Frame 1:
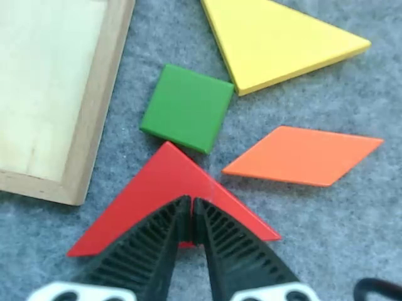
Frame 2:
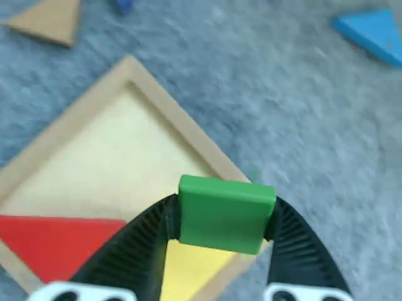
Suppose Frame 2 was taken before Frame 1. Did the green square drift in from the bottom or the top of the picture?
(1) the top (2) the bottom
2
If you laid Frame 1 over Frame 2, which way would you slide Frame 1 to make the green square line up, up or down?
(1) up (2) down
2
